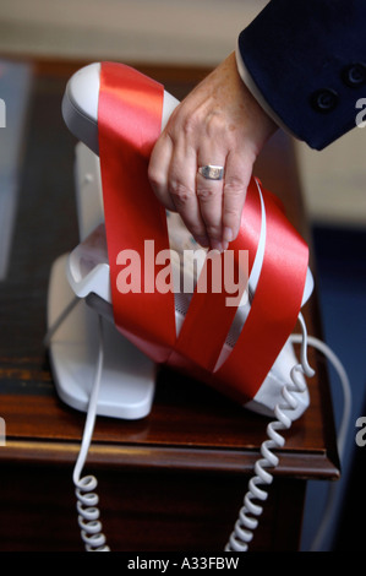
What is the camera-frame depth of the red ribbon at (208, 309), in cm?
139.5
